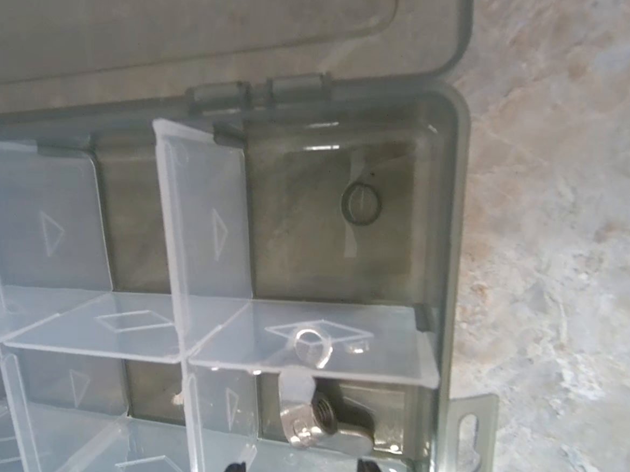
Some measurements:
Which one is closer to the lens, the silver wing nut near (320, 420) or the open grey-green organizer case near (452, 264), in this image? the open grey-green organizer case
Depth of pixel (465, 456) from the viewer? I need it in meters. around 0.105 m
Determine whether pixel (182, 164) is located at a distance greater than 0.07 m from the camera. yes
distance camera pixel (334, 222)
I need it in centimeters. around 14.6 cm
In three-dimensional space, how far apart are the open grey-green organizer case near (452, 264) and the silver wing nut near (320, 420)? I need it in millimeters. around 85 mm
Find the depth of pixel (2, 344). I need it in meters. around 0.119 m
